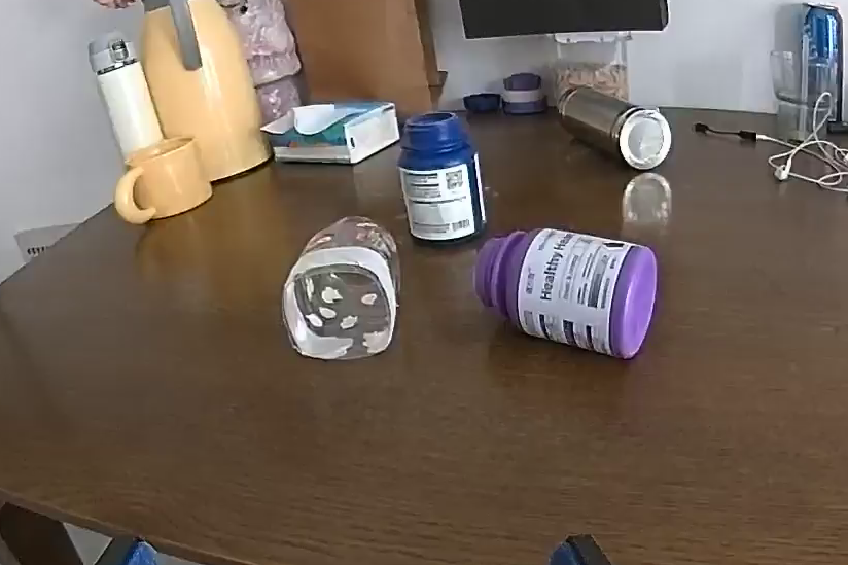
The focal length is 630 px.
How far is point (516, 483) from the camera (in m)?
0.282
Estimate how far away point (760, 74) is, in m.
0.672
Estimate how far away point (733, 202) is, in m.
0.480
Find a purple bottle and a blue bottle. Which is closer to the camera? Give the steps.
Purple bottle: at (571, 288), depth ≈ 31.9 cm
Blue bottle: at (440, 172), depth ≈ 45.6 cm
Depths: 31.9 < 45.6
Answer: purple bottle
